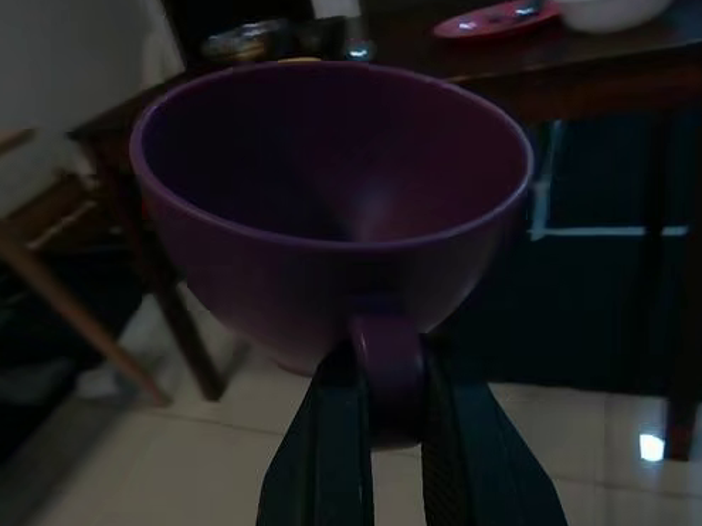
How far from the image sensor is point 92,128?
0.971m

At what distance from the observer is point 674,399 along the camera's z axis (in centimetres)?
89.2

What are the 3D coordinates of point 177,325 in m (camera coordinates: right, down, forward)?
(-0.362, 0.131, 1.193)

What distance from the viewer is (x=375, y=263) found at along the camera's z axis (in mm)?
100

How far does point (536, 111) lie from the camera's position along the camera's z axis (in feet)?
2.350

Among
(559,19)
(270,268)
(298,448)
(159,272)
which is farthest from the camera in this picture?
(159,272)

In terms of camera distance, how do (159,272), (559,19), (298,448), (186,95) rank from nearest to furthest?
(298,448) → (186,95) → (559,19) → (159,272)

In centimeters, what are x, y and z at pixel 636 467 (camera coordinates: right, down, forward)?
(46.3, 33.2, 94.7)

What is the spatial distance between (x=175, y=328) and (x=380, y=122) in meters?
1.106

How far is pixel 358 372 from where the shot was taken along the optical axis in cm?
8.9

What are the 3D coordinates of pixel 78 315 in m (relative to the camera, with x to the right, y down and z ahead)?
(-0.563, 0.108, 1.165)

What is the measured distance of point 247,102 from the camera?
16.6cm

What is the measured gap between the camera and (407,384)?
91mm

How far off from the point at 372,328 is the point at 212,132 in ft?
0.295

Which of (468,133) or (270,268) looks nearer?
(270,268)

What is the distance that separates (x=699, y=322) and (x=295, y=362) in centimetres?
85.5

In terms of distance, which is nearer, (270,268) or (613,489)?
(270,268)

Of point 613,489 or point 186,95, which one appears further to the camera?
point 613,489

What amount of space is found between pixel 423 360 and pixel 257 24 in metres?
1.162

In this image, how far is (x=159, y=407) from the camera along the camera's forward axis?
133.4 centimetres

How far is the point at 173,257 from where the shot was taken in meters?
0.116

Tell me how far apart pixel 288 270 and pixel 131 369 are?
4.165ft

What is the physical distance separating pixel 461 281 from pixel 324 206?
0.245ft
